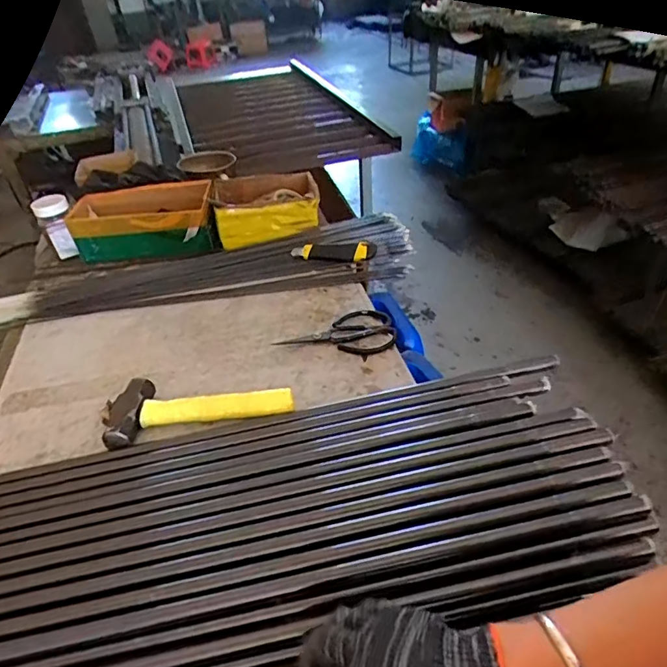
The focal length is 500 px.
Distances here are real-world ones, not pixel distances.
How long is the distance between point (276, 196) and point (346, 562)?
2.449 feet

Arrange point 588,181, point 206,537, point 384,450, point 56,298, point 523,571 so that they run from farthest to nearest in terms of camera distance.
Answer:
point 588,181 > point 56,298 > point 384,450 > point 206,537 > point 523,571

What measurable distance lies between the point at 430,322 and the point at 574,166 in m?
0.831

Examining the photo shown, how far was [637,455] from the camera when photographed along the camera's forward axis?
68.78 inches

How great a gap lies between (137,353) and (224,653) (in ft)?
1.546

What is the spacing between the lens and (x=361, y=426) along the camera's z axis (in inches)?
24.14

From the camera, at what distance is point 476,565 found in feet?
1.489

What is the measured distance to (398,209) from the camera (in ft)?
9.091

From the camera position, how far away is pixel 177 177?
1043mm

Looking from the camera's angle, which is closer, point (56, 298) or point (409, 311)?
point (56, 298)

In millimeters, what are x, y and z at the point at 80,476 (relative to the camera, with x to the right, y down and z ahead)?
(-299, 168, 586)

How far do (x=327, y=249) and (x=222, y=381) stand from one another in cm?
35.0

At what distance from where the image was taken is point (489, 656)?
0.328 metres

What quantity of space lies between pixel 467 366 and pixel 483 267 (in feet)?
2.620

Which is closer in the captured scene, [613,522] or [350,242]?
[613,522]

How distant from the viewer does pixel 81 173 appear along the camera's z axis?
3.596ft

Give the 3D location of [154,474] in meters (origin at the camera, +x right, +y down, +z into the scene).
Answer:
(-0.209, 0.165, 0.579)

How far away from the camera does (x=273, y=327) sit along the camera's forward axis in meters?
0.810

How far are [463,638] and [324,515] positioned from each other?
18.1 centimetres

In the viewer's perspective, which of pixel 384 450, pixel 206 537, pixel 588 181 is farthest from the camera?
pixel 588 181

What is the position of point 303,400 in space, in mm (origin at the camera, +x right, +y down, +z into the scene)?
(-40, 90, 665)

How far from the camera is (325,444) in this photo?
58.9 cm

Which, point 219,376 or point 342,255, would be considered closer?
point 219,376
